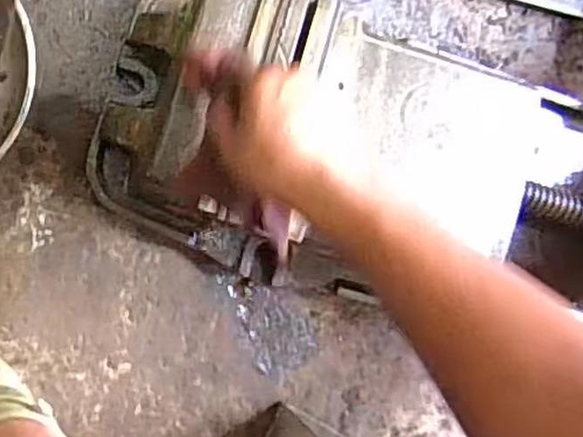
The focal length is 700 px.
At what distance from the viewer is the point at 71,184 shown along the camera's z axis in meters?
0.647

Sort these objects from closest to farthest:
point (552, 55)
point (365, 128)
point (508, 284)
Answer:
point (508, 284)
point (365, 128)
point (552, 55)

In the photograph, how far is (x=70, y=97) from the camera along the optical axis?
0.652 m

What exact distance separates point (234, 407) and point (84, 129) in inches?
11.71

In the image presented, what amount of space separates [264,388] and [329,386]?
0.062 metres

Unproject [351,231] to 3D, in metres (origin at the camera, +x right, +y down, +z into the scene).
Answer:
(0.030, 0.005, 0.407)

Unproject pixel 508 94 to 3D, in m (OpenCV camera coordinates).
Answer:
(0.177, -0.107, 0.629)

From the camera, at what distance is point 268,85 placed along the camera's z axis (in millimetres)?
436

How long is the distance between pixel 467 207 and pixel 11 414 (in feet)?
1.325

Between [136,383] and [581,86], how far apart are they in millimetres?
546

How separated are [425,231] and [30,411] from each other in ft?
1.223

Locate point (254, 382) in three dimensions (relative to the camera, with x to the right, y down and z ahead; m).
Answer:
(-0.040, 0.151, 0.694)

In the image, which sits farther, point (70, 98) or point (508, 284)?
point (70, 98)

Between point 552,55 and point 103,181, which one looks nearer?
point 103,181

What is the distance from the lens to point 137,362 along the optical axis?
0.670 m

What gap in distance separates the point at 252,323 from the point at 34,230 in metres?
0.225

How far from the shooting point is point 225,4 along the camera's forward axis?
1.823 ft

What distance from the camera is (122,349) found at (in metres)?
0.665

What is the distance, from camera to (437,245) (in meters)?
0.385

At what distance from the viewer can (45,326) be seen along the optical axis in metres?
0.646

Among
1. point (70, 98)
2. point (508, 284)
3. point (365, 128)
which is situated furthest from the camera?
point (70, 98)

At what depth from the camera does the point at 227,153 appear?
0.444 metres
